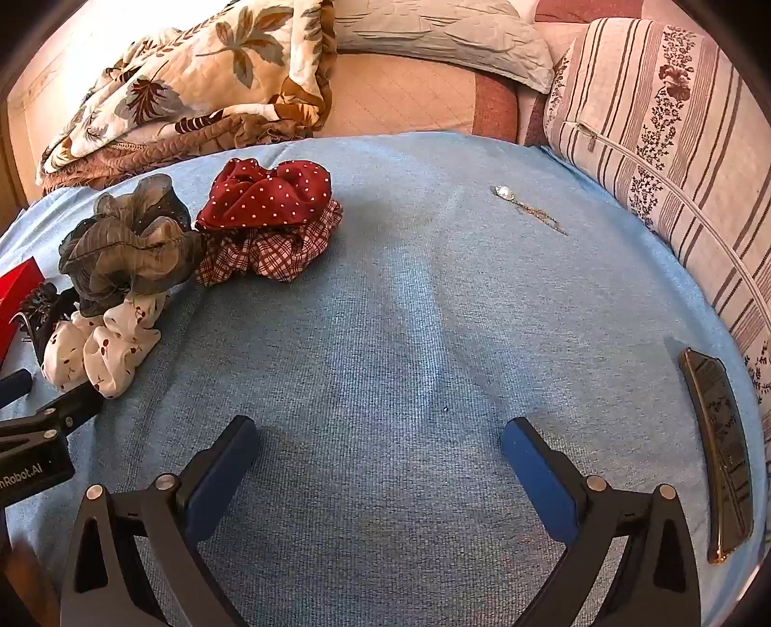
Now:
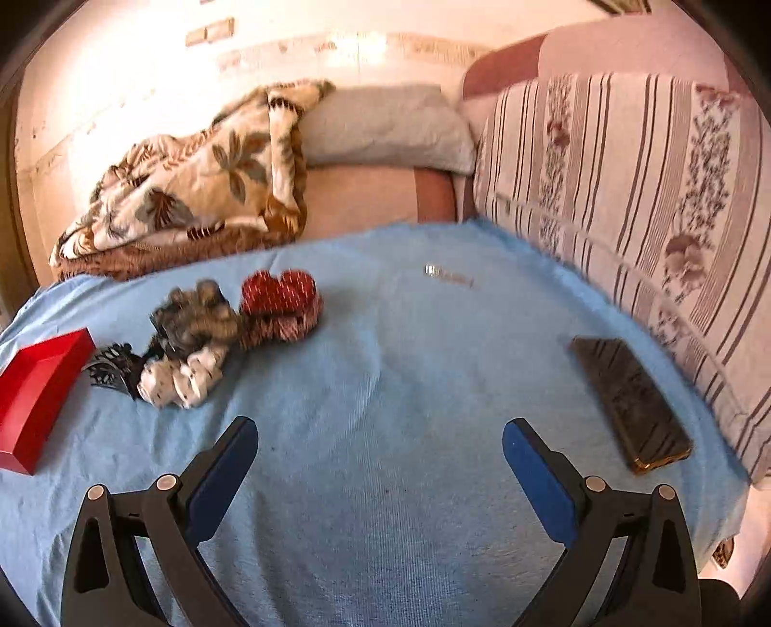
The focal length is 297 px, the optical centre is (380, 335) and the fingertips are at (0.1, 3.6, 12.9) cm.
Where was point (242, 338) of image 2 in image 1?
[200, 268]
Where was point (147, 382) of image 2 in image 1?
[50, 356]
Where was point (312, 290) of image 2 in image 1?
[324, 194]
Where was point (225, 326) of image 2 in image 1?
[158, 256]
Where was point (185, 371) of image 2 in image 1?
[98, 338]
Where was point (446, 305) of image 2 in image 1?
[526, 248]
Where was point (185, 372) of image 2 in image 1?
[98, 339]
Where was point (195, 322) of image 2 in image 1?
[104, 255]
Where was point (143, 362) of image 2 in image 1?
[56, 318]
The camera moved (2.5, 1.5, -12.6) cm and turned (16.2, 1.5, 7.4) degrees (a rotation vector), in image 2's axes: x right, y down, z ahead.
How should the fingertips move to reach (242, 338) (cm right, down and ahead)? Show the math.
Match in image 1: (200, 268)
Lens distortion: too large to triangulate
Depth ≈ 27.4 cm
Right of the camera ≈ -13.7 cm
Down from the camera ≈ 0.3 cm
Offset = (right, down, depth) - fingertips = (-13.7, 0.3, 27.4) - (0.1, 3.6, 12.9) = (-13.8, -3.3, 14.5) cm
Would closing now pinch that exact spot? no
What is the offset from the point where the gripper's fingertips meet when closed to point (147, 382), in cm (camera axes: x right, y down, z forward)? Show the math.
Match in image 1: (50, 356)
Lens distortion: too large to triangulate
Depth ≈ 19.2 cm
Right of the camera ≈ -19.7 cm
Down from the camera ≈ 4.0 cm
Offset = (right, down, depth) - fingertips = (-19.7, 4.0, 19.2) - (0.1, 3.6, 12.9) = (-19.8, 0.4, 6.3) cm
Would closing now pinch that exact spot? no
